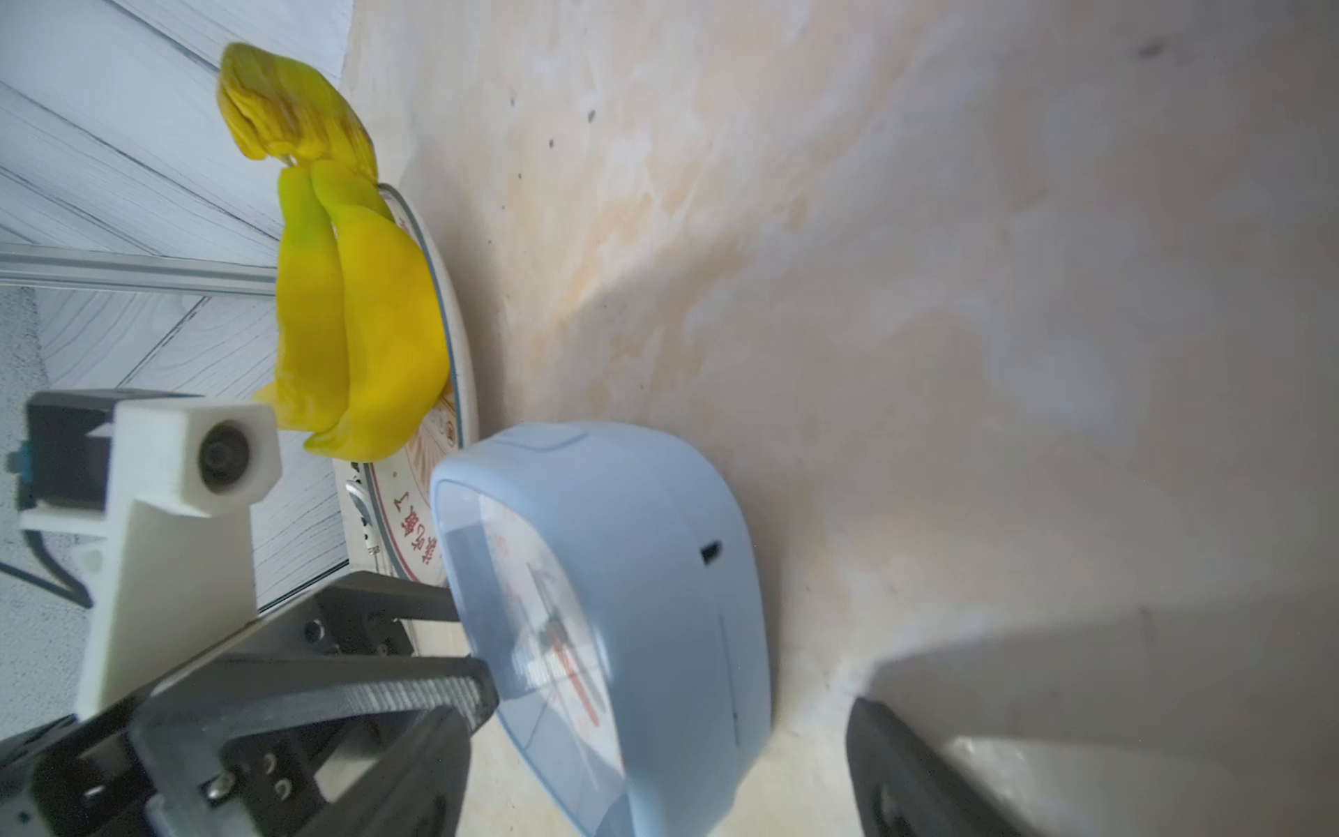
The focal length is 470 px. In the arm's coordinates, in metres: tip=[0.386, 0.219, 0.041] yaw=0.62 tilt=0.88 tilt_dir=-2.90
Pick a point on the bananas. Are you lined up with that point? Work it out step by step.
Bananas: at (362, 305)
Where the gripper would land if lowered straight down: (664, 711)
Gap right in the image ~ -0.150 m
Gap up in the image ~ 0.084 m
Image right, in the arm's axes = (cos(yaw), sin(yaw)) = (cos(0.62), sin(0.62)) = (0.814, 0.581)
Image up, in the arm's axes = (-sin(yaw), cos(yaw)) = (-0.581, 0.814)
Move = gap right * image right + gap up * image up = -0.150 * (0.814, 0.581) + 0.084 * (-0.581, 0.814) = (-0.171, -0.019) m
Goal = tip + move = (0.386, 0.219) + (-0.171, -0.019) = (0.215, 0.200) m
Distance to move = sqrt((-0.171)**2 + (-0.019)**2) = 0.172 m
Lined up (within 0.02 m)? 0.172 >= 0.02, so no
